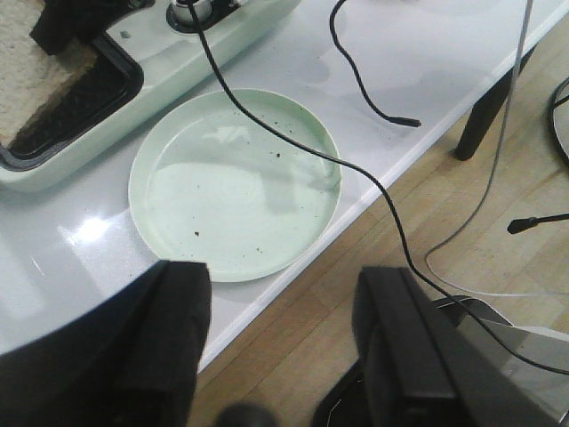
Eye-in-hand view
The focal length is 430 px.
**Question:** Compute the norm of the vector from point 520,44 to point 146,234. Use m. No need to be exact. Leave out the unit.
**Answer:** 0.41

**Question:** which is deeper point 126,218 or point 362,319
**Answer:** point 126,218

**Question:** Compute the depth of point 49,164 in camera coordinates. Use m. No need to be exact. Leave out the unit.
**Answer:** 0.35

